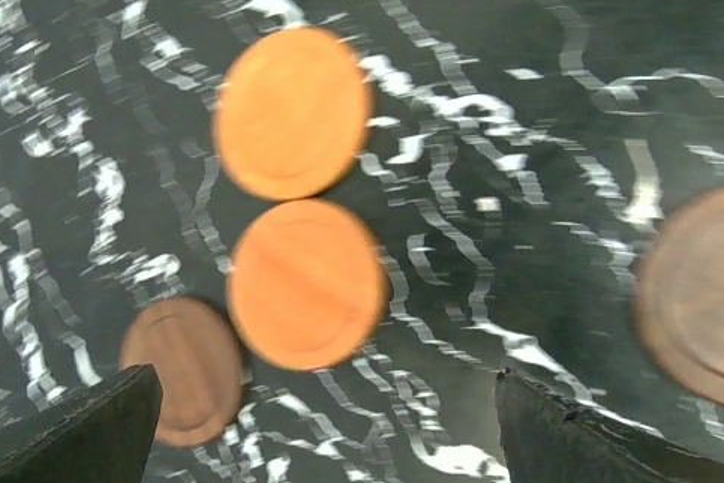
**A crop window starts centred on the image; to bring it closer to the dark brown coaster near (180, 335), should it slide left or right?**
Left.

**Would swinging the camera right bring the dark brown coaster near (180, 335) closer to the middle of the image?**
No.

